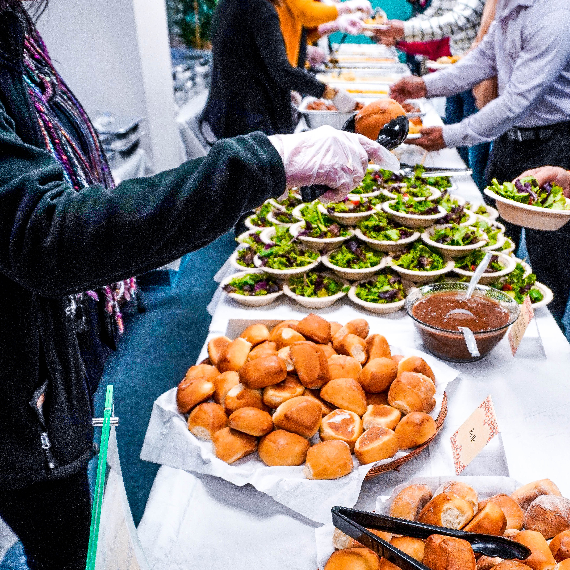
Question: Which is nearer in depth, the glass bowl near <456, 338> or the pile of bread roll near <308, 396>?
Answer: pile of bread roll

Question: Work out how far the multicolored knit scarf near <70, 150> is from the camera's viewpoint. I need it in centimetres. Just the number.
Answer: 132.5

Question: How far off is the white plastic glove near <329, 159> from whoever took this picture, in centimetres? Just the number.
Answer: 119.7

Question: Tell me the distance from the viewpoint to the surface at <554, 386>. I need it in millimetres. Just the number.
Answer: 1554

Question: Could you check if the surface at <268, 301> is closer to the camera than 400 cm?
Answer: yes

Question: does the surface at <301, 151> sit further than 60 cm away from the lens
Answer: yes

